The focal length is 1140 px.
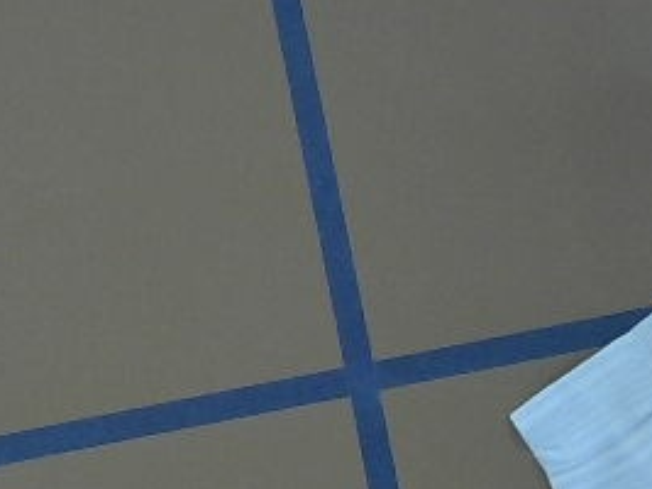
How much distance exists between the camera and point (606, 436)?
0.37 m

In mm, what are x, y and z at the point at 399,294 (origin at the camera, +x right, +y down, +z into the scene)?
(24, 17, 380)

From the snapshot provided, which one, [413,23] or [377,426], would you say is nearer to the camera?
[377,426]

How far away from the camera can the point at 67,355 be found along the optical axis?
0.38m

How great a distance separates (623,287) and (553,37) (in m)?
0.09

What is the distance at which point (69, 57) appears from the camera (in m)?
0.40

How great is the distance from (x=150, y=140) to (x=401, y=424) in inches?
5.06

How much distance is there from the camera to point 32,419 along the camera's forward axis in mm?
371

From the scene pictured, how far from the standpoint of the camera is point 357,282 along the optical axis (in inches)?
15.01

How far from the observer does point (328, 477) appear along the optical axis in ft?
1.21

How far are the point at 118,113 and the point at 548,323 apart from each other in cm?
16.2

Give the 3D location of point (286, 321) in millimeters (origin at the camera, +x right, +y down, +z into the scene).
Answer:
(-13, 26, 378)

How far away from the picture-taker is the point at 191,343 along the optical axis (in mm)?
376

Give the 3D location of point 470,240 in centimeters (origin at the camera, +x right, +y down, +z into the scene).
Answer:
(4.8, -0.1, 38.4)

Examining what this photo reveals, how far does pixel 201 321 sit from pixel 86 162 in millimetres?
68

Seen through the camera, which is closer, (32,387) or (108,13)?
(32,387)

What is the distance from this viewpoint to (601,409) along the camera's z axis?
14.59 inches

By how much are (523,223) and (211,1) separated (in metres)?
0.13

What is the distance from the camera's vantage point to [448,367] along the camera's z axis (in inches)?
14.78

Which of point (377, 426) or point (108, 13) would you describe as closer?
point (377, 426)

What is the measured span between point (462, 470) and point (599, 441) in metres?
0.04
